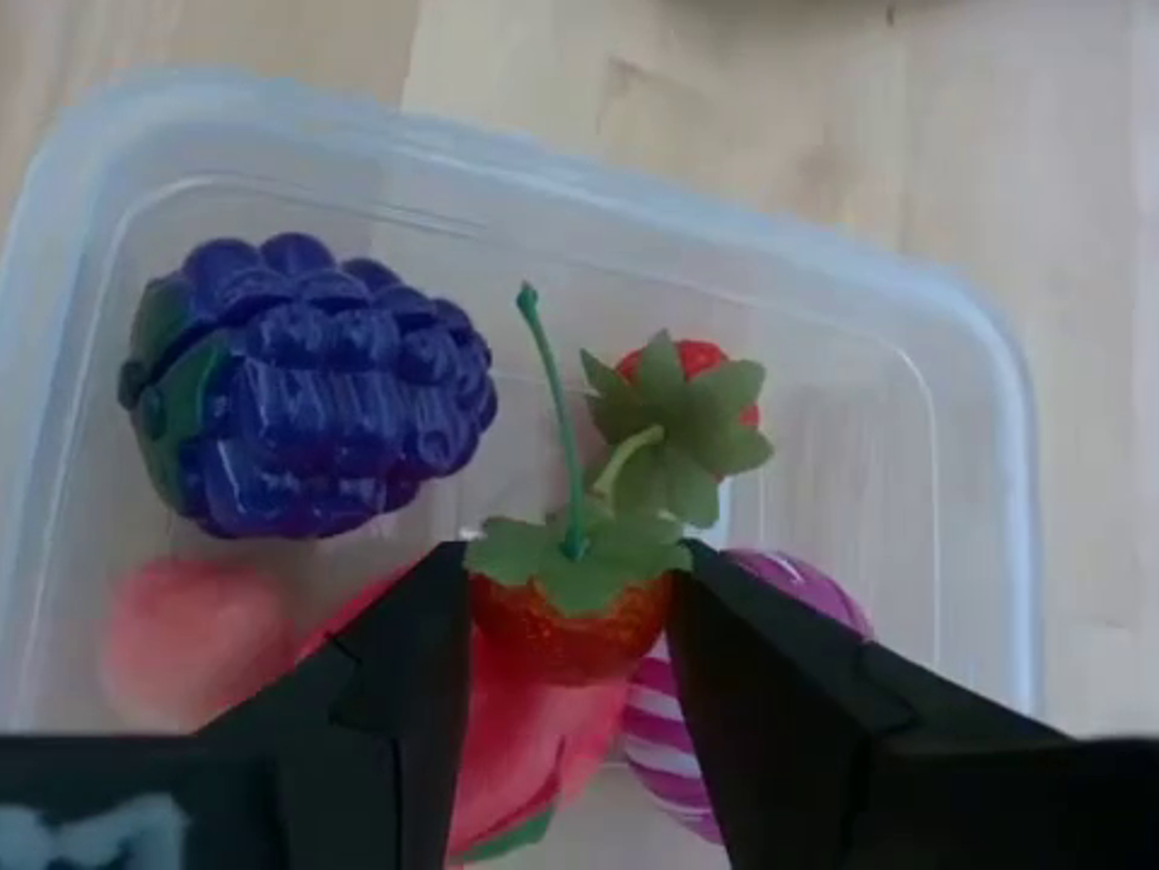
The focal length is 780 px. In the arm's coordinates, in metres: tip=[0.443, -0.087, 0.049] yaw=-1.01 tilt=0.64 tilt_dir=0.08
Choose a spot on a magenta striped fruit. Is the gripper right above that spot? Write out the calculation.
Magenta striped fruit: at (665, 740)
Going straight down, the gripper lands at: (565, 572)
Gap right in the picture ≈ 0.029 m
Gap up in the picture ≈ -0.028 m
Picture right, in the arm's axes = (cos(yaw), sin(yaw)) = (cos(-1.01), sin(-1.01)) = (0.532, -0.847)
Picture up, in the arm's axes = (-sin(yaw), cos(yaw)) = (0.847, 0.532)
Move = gap right × picture right + gap up × picture up = 0.029 × (0.532, -0.847) + (-0.028) × (0.847, 0.532) = (-0.008, -0.039) m
Goal = tip + move = (0.443, -0.087) + (-0.008, -0.039) = (0.435, -0.126) m
Length of the move = √((-0.008)² + (-0.039)²) = 0.040 m
Lined up (within 0.02 m)? 0.040 ≥ 0.02, so no
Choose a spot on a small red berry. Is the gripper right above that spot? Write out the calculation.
Small red berry: at (556, 624)
Going straight down, the gripper lands at: (565, 572)
Gap right in the picture ≈ -0.007 m
Gap up in the picture ≈ -0.006 m
Picture right, in the arm's axes = (cos(yaw), sin(yaw)) = (cos(-1.01), sin(-1.01)) = (0.532, -0.847)
Picture up, in the arm's axes = (-sin(yaw), cos(yaw)) = (0.847, 0.532)
Move = gap right × picture right + gap up × picture up = -0.007 × (0.532, -0.847) + (-0.006) × (0.847, 0.532) = (-0.009, 0.003) m
Goal = tip + move = (0.443, -0.087) + (-0.009, 0.003) = (0.434, -0.084) m
Length of the move = √((-0.009)² + 0.003²) = 0.009 m
Lined up (within 0.02 m)? 0.009 < 0.02, so yes
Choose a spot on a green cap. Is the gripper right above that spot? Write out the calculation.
Green cap: at (684, 402)
Going straight down, the gripper lands at: (565, 572)
Gap right in the picture ≈ 0.035 m
Gap up in the picture ≈ 0.033 m
Picture right, in the arm's axes = (cos(yaw), sin(yaw)) = (cos(-1.01), sin(-1.01)) = (0.532, -0.847)
Picture up, in the arm's axes = (-sin(yaw), cos(yaw)) = (0.847, 0.532)
Move = gap right × picture right + gap up × picture up = 0.035 × (0.532, -0.847) + 0.033 × (0.847, 0.532) = (0.047, -0.012) m
Goal = tip + move = (0.443, -0.087) + (0.047, -0.012) = (0.490, -0.099) m
Length of the move = √(0.047² + (-0.012)²) = 0.049 m
Lined up (within 0.02 m)? 0.049 ≥ 0.02, so no
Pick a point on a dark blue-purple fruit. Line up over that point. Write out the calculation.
Dark blue-purple fruit: at (307, 383)
Going straight down, the gripper lands at: (565, 572)
Gap right in the picture ≈ -0.036 m
Gap up in the picture ≈ 0.026 m
Picture right, in the arm's axes = (cos(yaw), sin(yaw)) = (cos(-1.01), sin(-1.01)) = (0.532, -0.847)
Picture up, in the arm's axes = (-sin(yaw), cos(yaw)) = (0.847, 0.532)
Move = gap right × picture right + gap up × picture up = -0.036 × (0.532, -0.847) + 0.026 × (0.847, 0.532) = (0.003, 0.044) m
Goal = tip + move = (0.443, -0.087) + (0.003, 0.044) = (0.446, -0.043) m
Length of the move = √(0.003² + 0.044²) = 0.044 m
Lined up before the move (within 0.02 m)? 0.044 ≥ 0.02, so no
